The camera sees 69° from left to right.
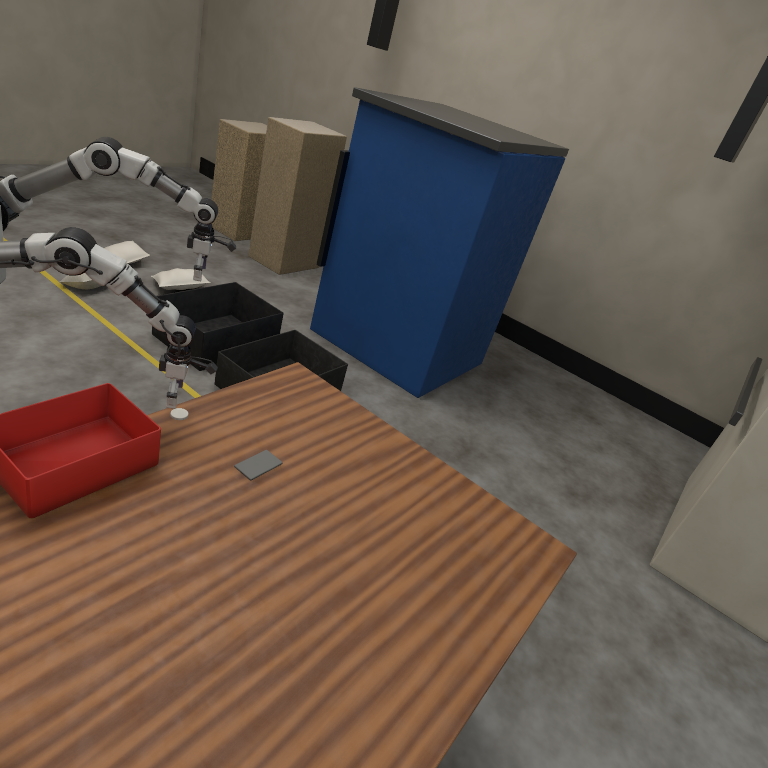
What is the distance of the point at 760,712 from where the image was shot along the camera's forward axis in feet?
7.539

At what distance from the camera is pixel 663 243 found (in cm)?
398.7

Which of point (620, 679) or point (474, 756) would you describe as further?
point (620, 679)

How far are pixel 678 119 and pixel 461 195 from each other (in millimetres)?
1812

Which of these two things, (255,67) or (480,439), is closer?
(480,439)

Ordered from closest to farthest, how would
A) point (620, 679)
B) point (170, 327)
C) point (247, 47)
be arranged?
point (170, 327), point (620, 679), point (247, 47)

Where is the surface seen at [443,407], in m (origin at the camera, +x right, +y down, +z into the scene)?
(0.386, 0.153, 3.652)

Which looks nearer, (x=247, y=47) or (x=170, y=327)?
(x=170, y=327)

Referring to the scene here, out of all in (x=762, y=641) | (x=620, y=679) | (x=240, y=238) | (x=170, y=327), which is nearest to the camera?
(x=170, y=327)

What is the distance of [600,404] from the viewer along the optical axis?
429.0cm

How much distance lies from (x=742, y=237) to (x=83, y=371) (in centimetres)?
412.3

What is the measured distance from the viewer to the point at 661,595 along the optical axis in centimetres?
271.9

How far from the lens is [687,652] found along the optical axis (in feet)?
8.080

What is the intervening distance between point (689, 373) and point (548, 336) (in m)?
1.084

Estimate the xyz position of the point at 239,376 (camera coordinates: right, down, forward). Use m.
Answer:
(-0.781, -0.041, 3.041)

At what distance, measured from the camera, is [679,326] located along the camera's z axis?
4.075m

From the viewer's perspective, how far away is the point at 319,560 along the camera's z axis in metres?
1.350

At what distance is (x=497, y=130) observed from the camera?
3.312 metres

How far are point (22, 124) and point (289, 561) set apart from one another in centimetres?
572.2

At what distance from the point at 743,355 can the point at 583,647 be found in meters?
2.608

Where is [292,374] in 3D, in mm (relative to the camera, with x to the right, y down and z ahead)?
(-327, -34, 2009)

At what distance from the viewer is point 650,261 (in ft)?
13.351

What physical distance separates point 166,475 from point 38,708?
23.41 inches
